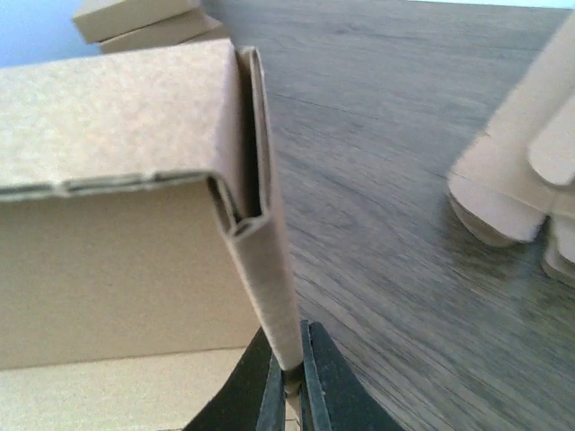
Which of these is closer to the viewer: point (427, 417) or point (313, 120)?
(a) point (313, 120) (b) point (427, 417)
b

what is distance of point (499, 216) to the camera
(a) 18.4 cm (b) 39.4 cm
a

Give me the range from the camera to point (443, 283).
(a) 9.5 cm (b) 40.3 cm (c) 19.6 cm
c

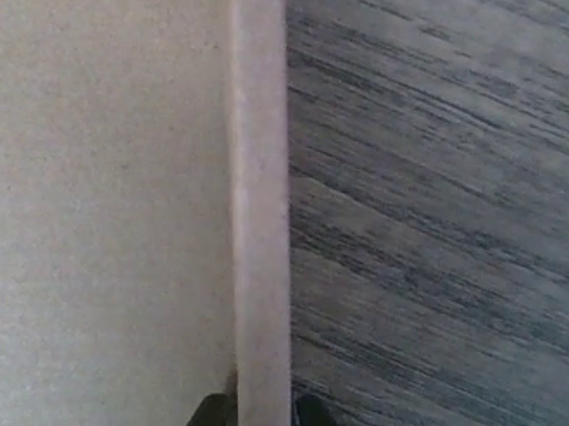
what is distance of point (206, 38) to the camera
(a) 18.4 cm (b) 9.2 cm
b

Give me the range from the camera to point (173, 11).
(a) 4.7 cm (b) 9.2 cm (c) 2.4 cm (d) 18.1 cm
b

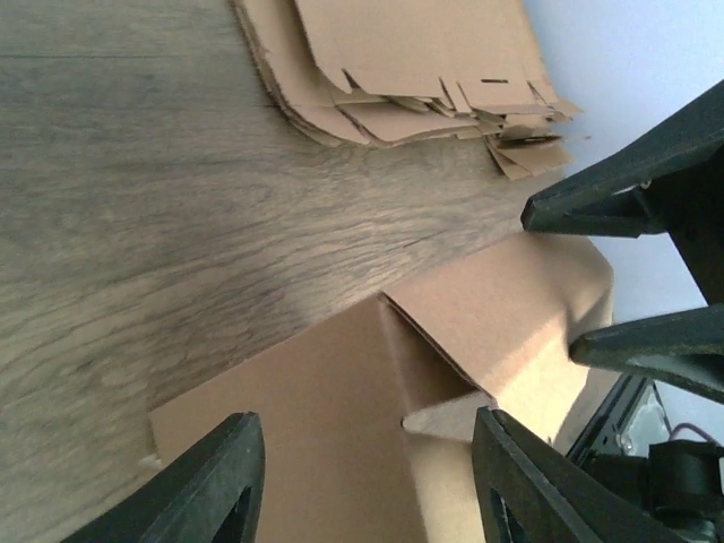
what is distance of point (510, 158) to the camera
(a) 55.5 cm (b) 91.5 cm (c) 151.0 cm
a

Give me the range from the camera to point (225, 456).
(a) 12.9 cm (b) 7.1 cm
b

